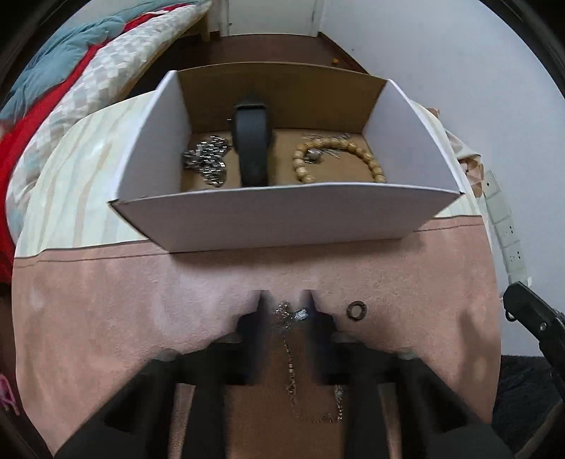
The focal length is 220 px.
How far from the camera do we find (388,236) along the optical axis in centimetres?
14.4

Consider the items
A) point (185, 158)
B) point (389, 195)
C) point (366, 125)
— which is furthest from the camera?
point (366, 125)

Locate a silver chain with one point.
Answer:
[288, 314]

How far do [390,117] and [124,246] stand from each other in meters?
0.231

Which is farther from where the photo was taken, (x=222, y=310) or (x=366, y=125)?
(x=366, y=125)

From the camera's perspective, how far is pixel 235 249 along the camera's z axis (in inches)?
5.38

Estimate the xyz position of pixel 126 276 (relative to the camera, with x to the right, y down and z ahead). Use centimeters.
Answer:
(-11.1, 2.6, 12.1)

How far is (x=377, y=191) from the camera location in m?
0.083

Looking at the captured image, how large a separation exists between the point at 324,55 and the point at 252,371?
6.059ft

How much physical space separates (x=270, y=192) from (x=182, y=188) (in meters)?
0.103

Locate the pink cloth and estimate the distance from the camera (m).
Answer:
(105,300), 0.112 m

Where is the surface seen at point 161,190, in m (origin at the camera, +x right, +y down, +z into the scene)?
(-0.075, -0.030, 0.114)

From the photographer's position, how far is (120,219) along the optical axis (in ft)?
0.442

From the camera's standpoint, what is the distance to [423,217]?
0.383ft

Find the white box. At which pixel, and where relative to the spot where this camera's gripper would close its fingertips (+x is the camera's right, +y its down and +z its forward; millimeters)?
(268, 219), offset (-7, -44, -31)

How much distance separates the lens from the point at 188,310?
4.73 inches

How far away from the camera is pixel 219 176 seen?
0.153 metres

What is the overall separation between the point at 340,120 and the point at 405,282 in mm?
151

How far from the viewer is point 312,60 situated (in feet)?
3.667

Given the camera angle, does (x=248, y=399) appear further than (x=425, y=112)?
No
